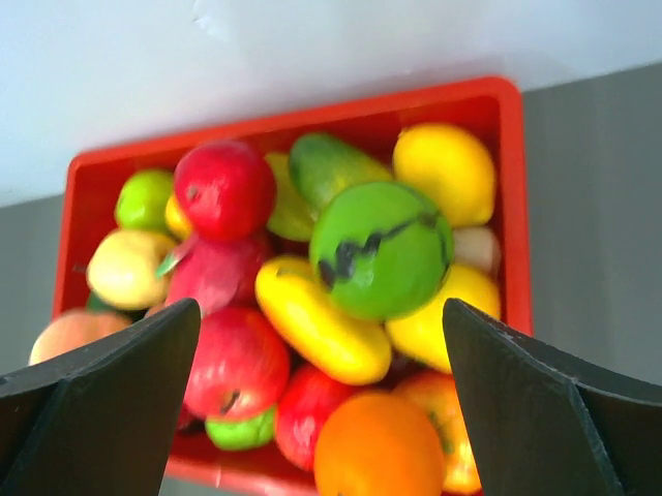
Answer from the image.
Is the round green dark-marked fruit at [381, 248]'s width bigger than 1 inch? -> yes
